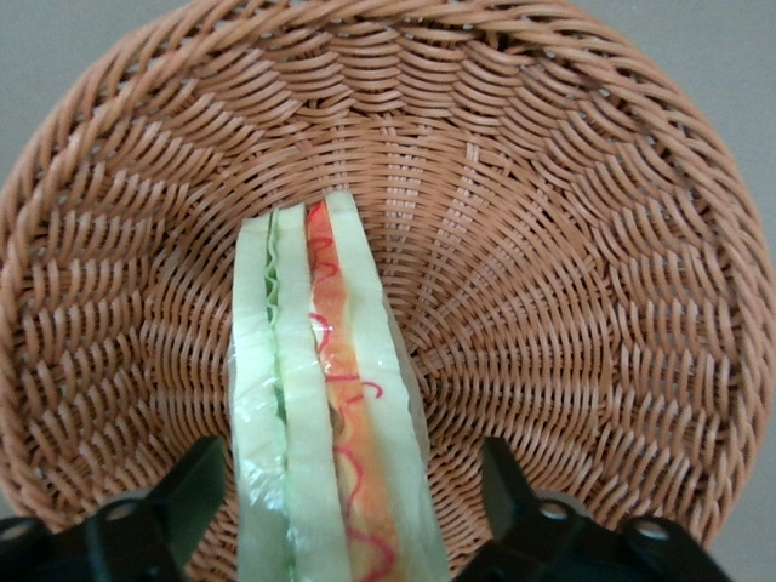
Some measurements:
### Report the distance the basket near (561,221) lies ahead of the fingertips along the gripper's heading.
About 5.2 cm

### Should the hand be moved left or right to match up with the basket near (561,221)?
Right

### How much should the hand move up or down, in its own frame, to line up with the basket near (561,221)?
Up 7.8 cm

